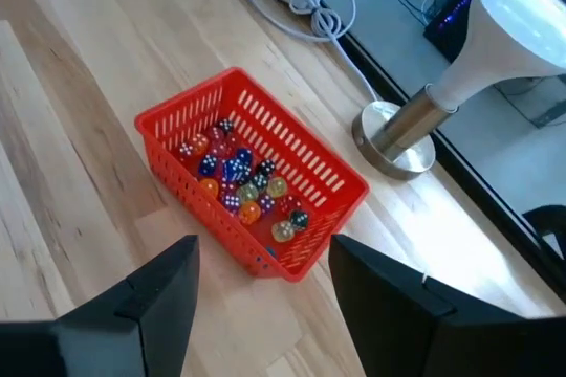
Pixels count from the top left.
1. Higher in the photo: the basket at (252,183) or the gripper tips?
The basket at (252,183).
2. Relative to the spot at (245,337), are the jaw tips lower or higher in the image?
Higher.
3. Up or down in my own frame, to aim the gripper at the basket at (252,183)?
Down.
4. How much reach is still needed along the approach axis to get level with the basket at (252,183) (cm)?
Approximately 17.4cm.
